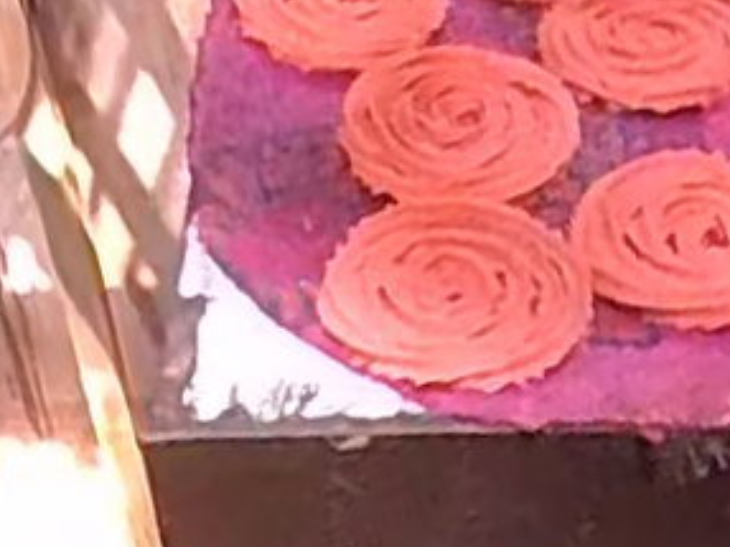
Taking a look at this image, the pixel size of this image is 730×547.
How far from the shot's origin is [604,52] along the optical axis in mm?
591

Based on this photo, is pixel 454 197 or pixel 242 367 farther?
pixel 454 197

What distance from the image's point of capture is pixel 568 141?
0.55m

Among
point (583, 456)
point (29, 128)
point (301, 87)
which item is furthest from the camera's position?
point (29, 128)

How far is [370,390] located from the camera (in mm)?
465

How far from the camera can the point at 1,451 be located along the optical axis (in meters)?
1.51

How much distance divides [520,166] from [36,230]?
0.84m

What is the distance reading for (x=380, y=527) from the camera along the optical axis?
482 millimetres

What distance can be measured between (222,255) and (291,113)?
0.09 metres

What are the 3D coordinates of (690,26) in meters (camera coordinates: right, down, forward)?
(0.129, -0.098, 0.601)

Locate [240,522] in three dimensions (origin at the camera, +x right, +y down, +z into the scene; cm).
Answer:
(-3.9, 7.9, 48.3)

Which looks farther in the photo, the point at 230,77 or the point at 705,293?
the point at 230,77

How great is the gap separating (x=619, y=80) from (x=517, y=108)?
0.163 ft

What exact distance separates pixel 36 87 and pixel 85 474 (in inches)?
17.74

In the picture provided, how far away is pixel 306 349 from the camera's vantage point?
0.48 m

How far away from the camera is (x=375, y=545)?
19.17 inches

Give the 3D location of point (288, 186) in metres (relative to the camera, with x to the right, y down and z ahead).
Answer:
(-0.027, -0.031, 0.547)

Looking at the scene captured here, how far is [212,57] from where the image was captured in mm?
606

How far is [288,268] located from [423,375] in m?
0.07

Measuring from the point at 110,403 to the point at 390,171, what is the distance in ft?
2.96

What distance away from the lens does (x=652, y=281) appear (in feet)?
1.62

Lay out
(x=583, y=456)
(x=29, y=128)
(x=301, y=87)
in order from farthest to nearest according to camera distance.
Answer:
(x=29, y=128) > (x=301, y=87) > (x=583, y=456)
